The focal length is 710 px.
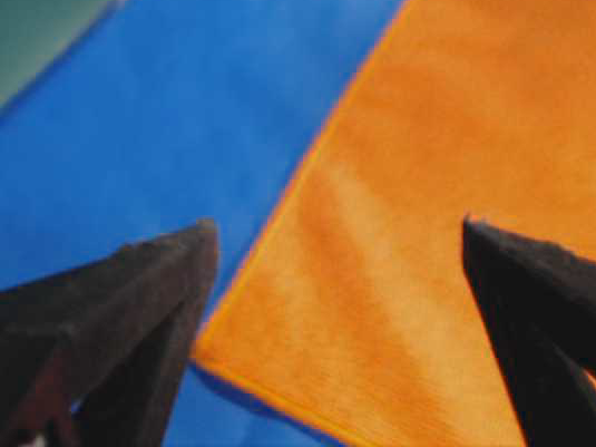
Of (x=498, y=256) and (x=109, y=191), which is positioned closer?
(x=498, y=256)

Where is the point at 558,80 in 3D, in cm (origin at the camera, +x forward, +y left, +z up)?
(33.2, -12.3, 6.7)

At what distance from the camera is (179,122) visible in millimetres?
323

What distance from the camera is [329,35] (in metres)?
0.35

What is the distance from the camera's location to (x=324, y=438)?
0.25 metres

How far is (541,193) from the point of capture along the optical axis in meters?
0.30

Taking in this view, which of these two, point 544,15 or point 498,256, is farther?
point 544,15

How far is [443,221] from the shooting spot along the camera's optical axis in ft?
0.97

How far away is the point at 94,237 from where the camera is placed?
11.51 inches

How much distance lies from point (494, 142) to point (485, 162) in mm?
12

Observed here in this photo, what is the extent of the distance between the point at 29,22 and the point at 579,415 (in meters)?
0.33

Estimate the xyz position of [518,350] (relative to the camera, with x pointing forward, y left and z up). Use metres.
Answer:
(0.125, -0.039, -0.022)

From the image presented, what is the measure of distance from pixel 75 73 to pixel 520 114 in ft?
0.69

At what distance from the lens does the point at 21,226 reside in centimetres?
29.6

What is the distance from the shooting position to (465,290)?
0.28 metres

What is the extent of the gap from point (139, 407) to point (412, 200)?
8.09 inches

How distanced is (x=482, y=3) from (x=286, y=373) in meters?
0.21

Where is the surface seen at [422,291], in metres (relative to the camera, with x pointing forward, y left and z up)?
(0.279, -0.049, -0.027)

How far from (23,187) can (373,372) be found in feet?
0.55

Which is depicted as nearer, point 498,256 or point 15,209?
point 498,256

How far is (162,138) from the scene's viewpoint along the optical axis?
0.32 metres
